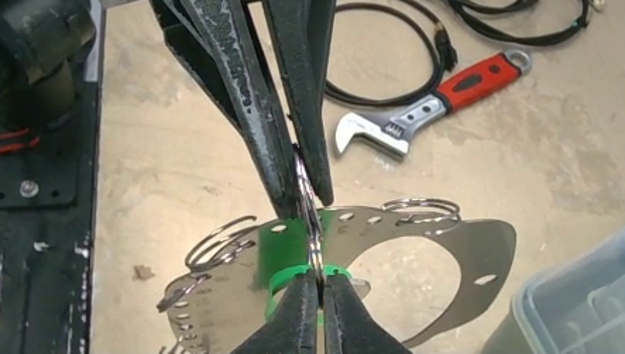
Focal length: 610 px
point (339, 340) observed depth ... 9.2 cm.
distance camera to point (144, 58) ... 59.1 cm.
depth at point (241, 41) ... 13.6 cm.
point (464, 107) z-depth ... 61.2 cm.
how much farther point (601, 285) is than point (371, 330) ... 23.6 cm.
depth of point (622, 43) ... 70.1 cm.
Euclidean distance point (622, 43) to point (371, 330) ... 72.5 cm.
